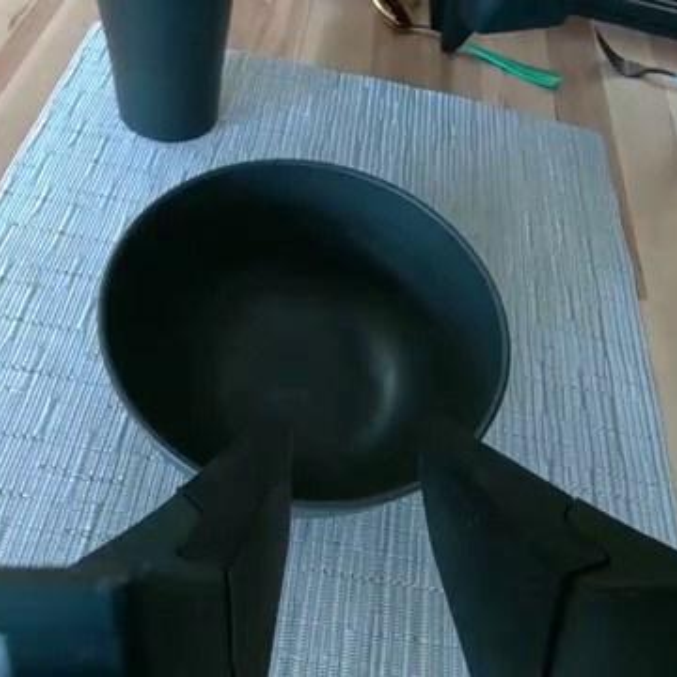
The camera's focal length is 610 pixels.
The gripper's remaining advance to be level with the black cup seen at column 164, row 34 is 242 mm.
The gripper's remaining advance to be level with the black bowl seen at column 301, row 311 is 187 mm.
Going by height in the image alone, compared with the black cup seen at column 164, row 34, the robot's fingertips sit lower.
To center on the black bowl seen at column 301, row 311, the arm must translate left.
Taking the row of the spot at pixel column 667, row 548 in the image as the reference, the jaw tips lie above it.
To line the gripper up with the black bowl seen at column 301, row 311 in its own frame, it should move 16 mm to the left and 31 mm down.
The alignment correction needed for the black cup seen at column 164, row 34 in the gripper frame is 86 mm to the left and 98 mm up.
